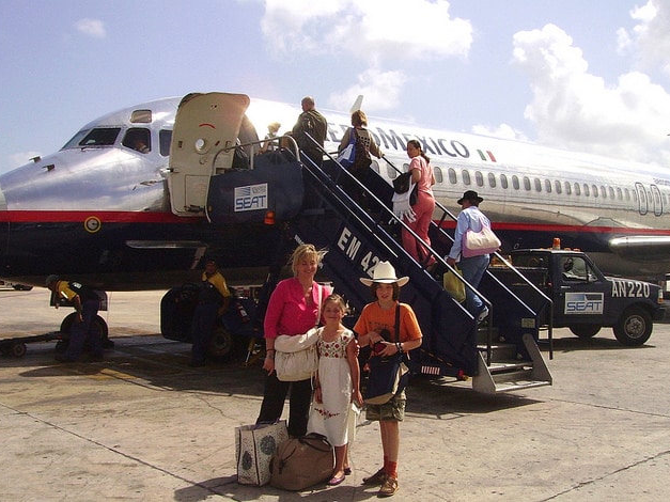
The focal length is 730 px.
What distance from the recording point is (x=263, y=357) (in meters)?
11.1

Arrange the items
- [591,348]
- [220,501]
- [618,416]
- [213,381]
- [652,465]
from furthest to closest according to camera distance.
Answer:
[591,348], [213,381], [618,416], [652,465], [220,501]

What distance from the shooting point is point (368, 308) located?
221 inches

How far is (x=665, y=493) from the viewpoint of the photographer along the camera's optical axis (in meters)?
5.07

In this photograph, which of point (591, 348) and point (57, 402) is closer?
point (57, 402)

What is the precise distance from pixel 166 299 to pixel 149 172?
259 centimetres

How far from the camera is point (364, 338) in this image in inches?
213

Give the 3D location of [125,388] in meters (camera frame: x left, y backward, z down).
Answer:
(2.55, -8.96, 1.67)

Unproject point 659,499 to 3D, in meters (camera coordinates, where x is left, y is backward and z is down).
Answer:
(-2.20, -4.97, 1.68)

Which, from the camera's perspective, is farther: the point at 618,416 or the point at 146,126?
the point at 146,126

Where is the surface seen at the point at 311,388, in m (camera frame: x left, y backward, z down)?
(0.19, -5.81, 1.09)

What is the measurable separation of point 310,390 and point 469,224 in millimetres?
3821

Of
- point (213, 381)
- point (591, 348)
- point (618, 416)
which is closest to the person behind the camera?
point (618, 416)

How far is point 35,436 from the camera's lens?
644 centimetres

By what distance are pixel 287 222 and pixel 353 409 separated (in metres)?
4.63

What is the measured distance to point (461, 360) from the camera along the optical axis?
8.00 metres

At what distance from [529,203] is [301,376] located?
36.8 ft

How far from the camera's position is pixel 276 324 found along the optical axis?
18.0 ft

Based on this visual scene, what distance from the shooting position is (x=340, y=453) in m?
5.31

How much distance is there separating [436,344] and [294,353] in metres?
3.22

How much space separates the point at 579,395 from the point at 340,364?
461 centimetres

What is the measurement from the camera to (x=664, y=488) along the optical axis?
5194 millimetres

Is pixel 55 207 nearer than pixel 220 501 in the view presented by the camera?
No
